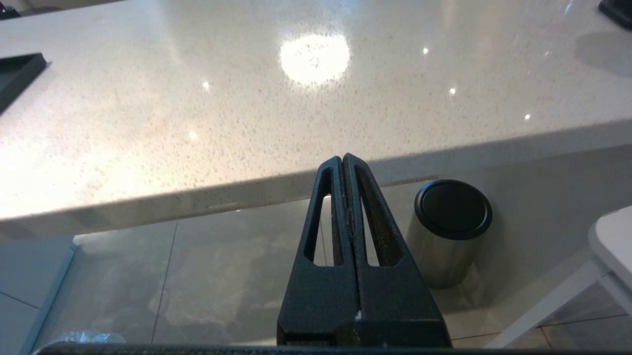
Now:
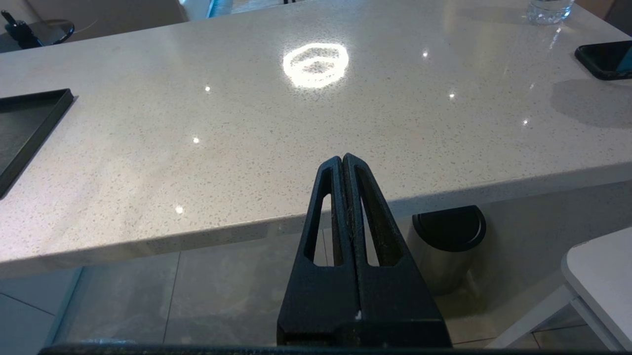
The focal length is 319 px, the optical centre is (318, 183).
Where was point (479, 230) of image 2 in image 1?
[485, 217]
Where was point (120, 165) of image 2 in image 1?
[89, 127]
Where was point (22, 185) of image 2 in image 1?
out of view
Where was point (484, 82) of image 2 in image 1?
[497, 38]
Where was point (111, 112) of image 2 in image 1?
[86, 77]
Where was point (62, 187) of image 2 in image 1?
[22, 151]
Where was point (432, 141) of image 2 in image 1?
[441, 96]
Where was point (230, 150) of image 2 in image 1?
[213, 110]
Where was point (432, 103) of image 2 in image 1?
[439, 59]
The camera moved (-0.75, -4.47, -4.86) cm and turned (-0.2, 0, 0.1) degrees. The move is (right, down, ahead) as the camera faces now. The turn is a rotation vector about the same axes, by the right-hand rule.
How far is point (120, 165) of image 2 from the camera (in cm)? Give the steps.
In image 1: (89, 127)
Lens distortion: small
Corrected for the turn = (89, 127) rotated by (0.2, 0, -0.1) degrees = (89, 126)
Disparity in y = 126 - 165 = -39 px
Pixels from centre = 126 - 183 = -57 px
Depth = (focal length · move down - pixels from centre · move ahead) / disparity = (319 · (-4.47) - (-57) · (-4.86)) / (-39) = (-1425.93 - 277.02) / (-39) = -1702.95 / (-39) = 43.7 cm
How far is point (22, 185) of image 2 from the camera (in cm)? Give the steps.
In image 1: out of view, so can't triangulate
Depth by eye ≈ 42.9 cm
